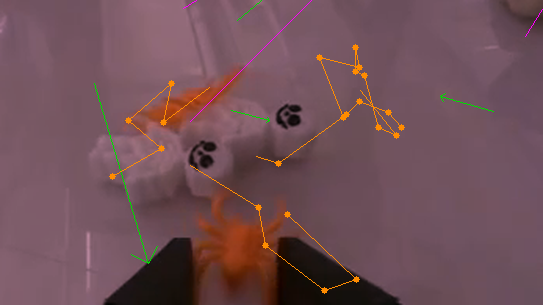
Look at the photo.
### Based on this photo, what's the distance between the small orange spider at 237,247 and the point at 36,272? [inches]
1.8

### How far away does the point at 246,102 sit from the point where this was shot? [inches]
5.1

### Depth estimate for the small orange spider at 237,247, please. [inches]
4.3

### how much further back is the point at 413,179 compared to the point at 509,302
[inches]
0.8

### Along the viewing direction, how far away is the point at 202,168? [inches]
4.6

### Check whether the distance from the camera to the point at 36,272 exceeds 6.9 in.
no

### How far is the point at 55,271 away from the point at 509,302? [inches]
3.7

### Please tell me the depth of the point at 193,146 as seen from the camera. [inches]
4.7

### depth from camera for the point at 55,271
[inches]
4.1

